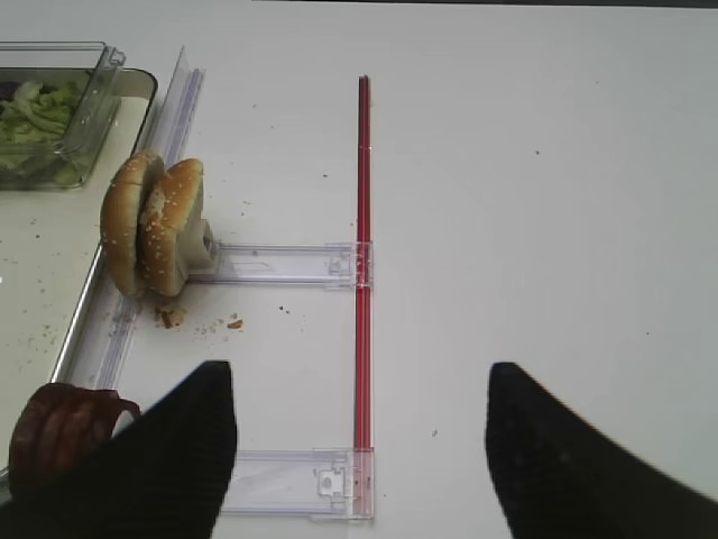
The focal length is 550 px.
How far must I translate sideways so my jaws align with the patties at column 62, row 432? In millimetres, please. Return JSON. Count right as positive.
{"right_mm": -142}
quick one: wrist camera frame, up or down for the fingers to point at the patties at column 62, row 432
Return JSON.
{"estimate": "down"}
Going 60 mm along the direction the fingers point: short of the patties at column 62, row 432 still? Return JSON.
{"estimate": true}
